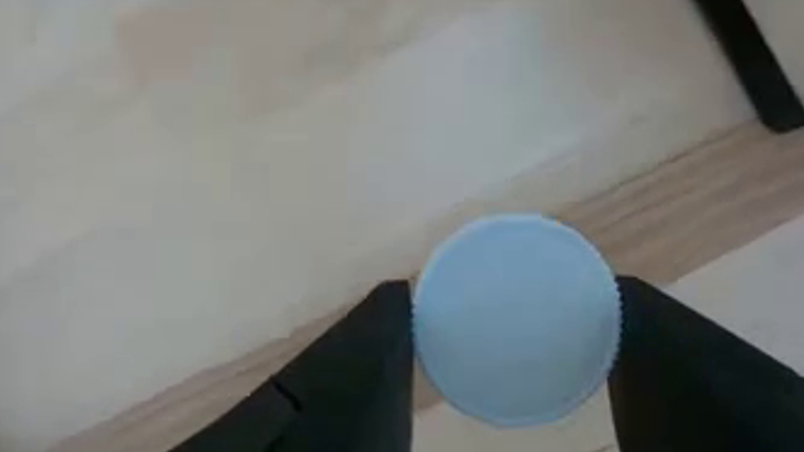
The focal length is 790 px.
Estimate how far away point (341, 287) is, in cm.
21.4
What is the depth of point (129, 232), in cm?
21.7
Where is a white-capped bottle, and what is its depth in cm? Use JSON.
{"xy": [516, 317], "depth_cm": 9.9}
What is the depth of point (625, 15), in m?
0.21
